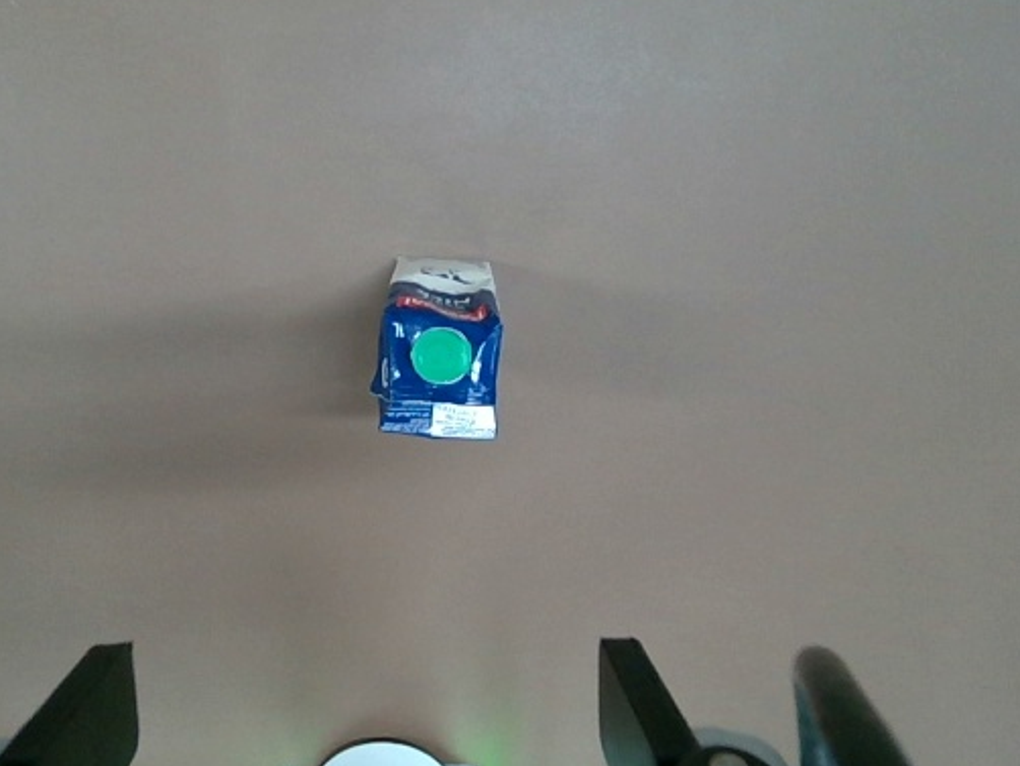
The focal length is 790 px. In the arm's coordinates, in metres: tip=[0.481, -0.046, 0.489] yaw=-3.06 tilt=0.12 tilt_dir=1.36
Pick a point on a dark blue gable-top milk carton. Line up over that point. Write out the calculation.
Dark blue gable-top milk carton: pixel (439, 338)
Going straight down, the gripper lands at: (411, 355)
Error right in the image ~ 0.016 m
Error up in the image ~ 0.010 m
Image right, in the arm's axes = (cos(yaw), sin(yaw)) = (cos(-3.06), sin(-3.06)) = (-0.997, -0.082)
Image up, in the arm's axes = (-sin(yaw), cos(yaw)) = (0.082, -0.997)
Move = error right * image right + error up * image up = 0.016 * (-0.997, -0.082) + 0.010 * (0.082, -0.997) = (-0.015, -0.011) m
Goal = tip + move = (0.481, -0.046) + (-0.015, -0.011) = (0.466, -0.057) m
Distance to move = sqrt((-0.015)**2 + (-0.011)**2) = 0.019 m
Lined up before moving (within 0.02 m)? 0.019 < 0.02, so yes
